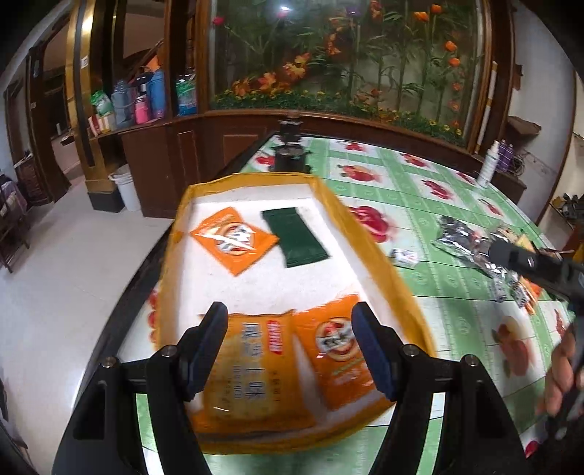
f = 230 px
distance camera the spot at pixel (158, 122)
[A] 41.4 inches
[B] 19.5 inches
A
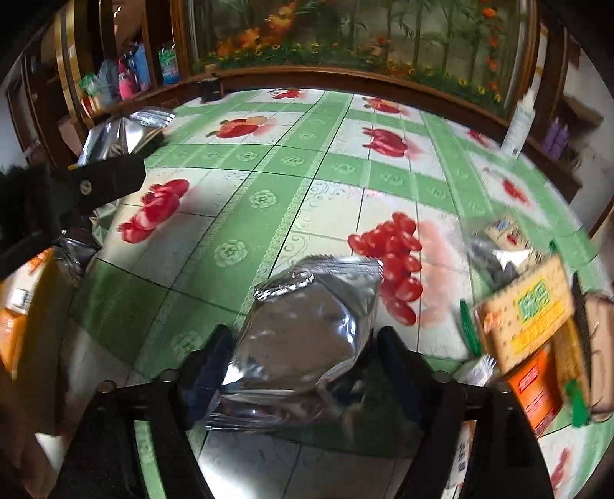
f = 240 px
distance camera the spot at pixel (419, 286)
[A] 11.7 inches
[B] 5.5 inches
B
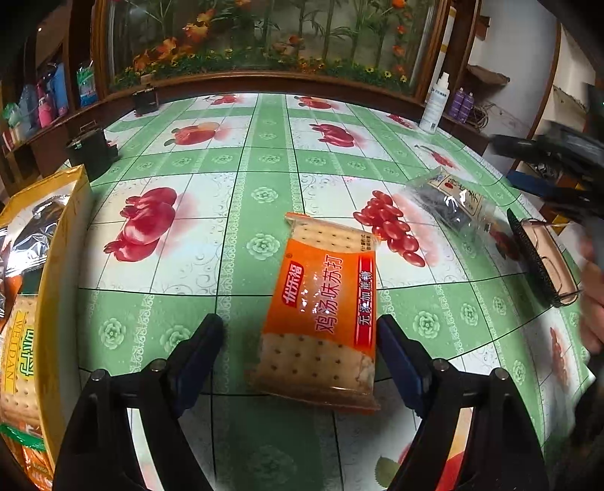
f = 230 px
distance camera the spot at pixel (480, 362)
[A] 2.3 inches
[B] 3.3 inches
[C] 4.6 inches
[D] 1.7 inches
C
